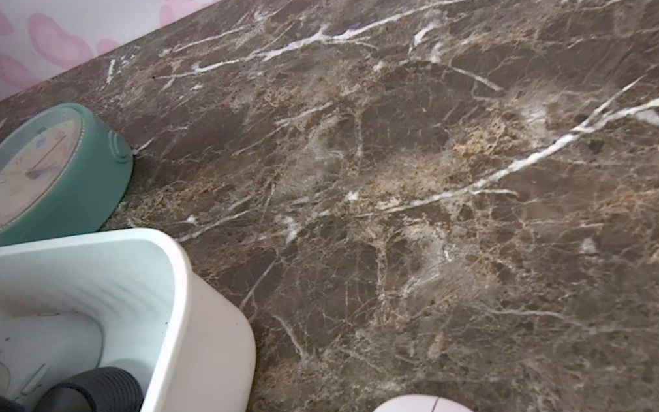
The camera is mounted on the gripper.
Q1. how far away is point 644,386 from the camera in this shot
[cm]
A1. 14.0cm

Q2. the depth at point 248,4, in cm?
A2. 48.4cm

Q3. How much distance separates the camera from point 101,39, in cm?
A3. 61.5cm

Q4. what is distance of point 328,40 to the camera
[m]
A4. 0.382m

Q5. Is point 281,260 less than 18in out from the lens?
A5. Yep

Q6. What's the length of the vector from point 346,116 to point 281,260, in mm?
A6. 106mm

